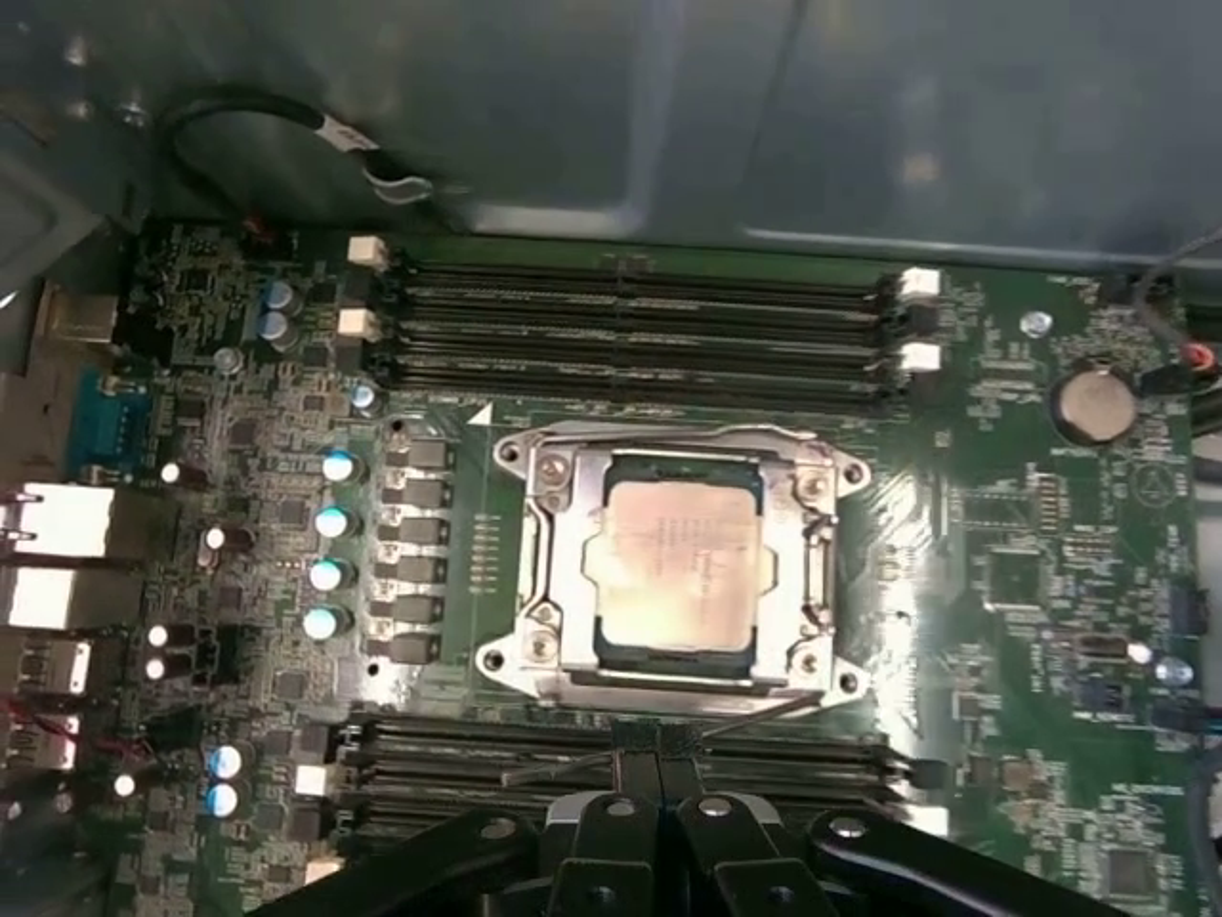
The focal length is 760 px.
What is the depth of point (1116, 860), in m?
0.20
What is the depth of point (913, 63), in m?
0.14
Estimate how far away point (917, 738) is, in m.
0.20
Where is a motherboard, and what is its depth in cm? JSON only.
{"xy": [510, 495], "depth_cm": 20.9}
